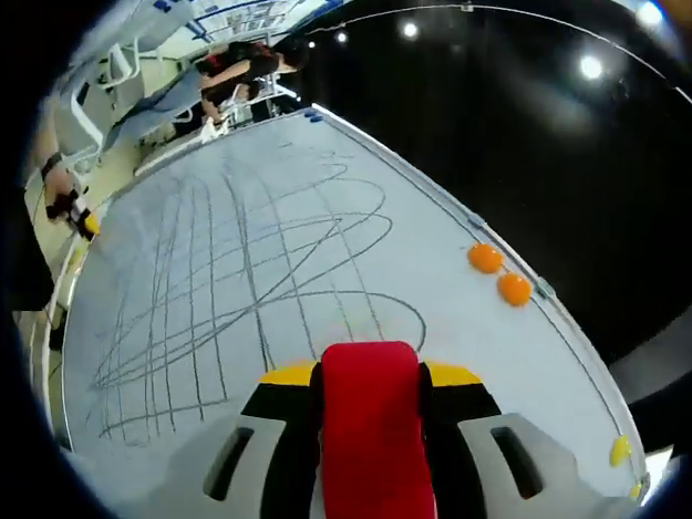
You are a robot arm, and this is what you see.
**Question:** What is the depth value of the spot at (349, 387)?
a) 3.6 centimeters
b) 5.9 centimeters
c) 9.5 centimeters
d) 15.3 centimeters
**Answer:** c)

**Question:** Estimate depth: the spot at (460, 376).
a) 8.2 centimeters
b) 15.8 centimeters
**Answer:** a)

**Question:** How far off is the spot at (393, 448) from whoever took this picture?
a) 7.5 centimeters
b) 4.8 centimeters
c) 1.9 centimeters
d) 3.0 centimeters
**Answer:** a)

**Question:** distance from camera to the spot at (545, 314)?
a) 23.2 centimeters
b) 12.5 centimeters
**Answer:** b)

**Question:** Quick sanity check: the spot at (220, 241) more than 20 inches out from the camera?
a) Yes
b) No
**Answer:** b)

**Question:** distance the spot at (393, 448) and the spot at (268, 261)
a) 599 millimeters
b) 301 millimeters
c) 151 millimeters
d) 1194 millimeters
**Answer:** c)

